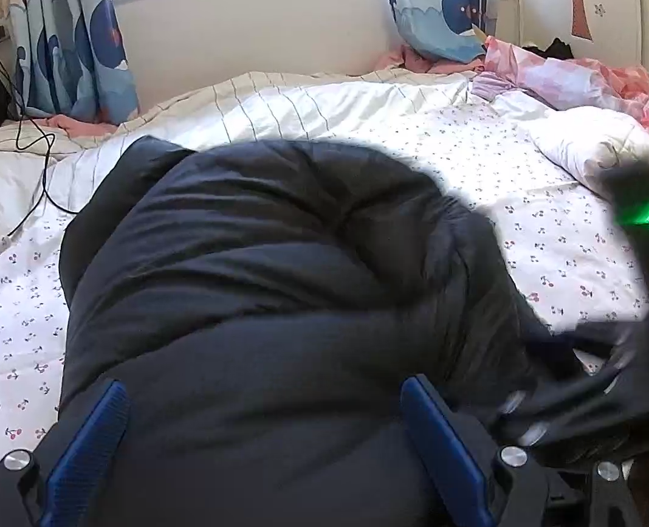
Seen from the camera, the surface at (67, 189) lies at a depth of 631 mm.
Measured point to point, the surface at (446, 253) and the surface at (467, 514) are 132 mm apart.
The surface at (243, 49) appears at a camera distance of 1030 mm.
